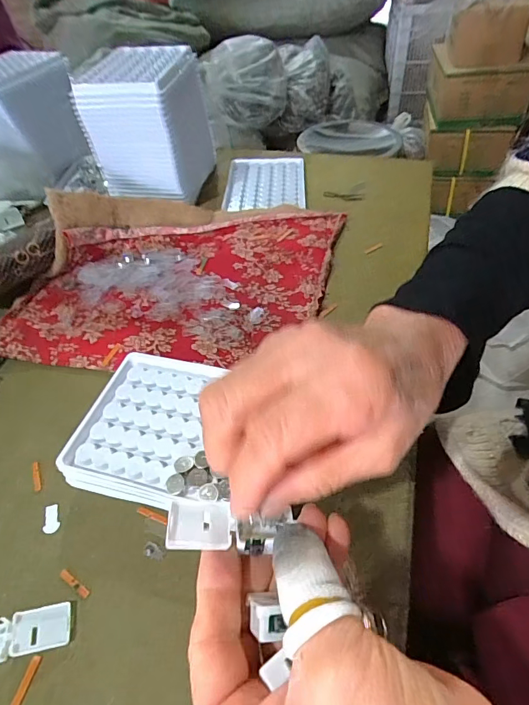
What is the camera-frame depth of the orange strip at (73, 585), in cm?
23.6
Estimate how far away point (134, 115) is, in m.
0.429
